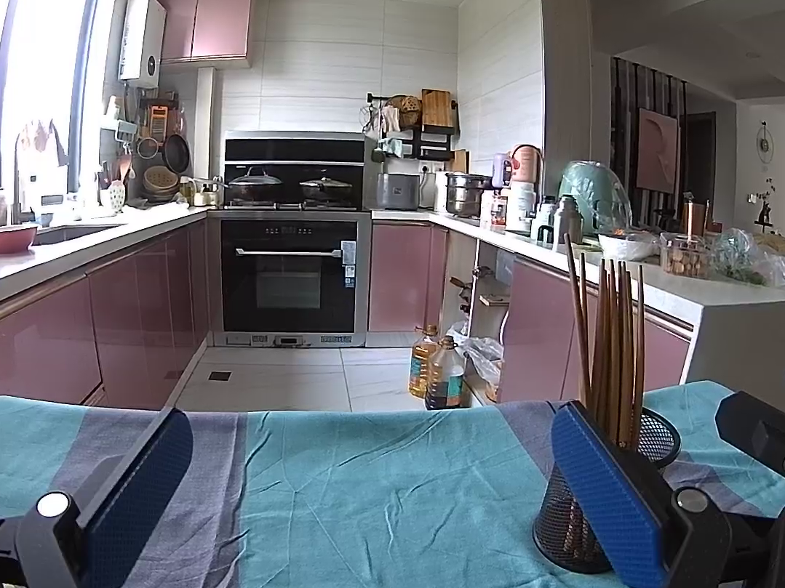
Not the length, the width: how wide is the built-in oven at (292, 269) in centimeters? Return JSON.

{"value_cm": 82}

Camera distance of the built-in oven at (292, 269) in centimeters? Return JSON.

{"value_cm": 246}

